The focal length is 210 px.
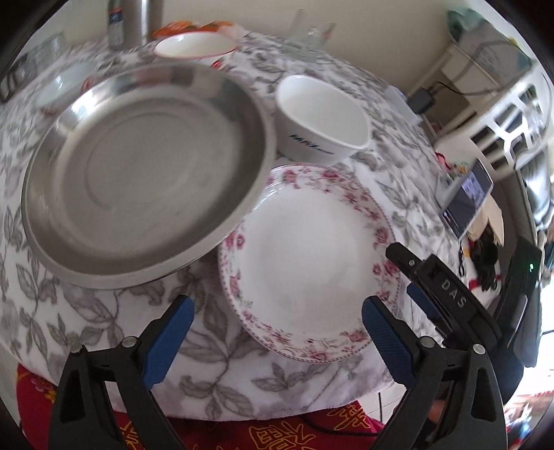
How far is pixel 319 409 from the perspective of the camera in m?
0.152

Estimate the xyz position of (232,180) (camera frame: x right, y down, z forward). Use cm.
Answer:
(-3.5, -4.6, 16.3)

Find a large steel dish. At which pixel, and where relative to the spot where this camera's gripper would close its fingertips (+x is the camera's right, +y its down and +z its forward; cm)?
[145, 170], offset (-10.8, -9.2, 1.6)

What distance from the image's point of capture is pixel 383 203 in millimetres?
249

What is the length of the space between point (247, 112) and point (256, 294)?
0.517 feet

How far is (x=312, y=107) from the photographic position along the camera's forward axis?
0.762ft

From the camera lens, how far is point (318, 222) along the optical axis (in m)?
0.207

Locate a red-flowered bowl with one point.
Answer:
(194, 47)

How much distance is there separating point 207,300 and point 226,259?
40 millimetres

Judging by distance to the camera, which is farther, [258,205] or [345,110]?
[345,110]

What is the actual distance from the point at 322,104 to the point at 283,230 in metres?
0.172

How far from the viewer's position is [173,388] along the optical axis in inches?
4.89

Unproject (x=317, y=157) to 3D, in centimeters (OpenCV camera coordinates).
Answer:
(4.2, -8.2, 20.3)

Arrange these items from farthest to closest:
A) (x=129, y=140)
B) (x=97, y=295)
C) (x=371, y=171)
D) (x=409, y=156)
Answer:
(x=409, y=156) → (x=371, y=171) → (x=129, y=140) → (x=97, y=295)

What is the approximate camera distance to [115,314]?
5.07 inches

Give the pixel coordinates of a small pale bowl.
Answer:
[64, 87]

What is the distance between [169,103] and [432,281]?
28.2 cm

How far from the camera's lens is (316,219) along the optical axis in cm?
20.7

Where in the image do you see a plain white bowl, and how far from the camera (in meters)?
(324, 118), 0.242 meters

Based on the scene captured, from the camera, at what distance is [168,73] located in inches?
6.08

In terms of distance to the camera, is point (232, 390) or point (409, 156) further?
point (409, 156)
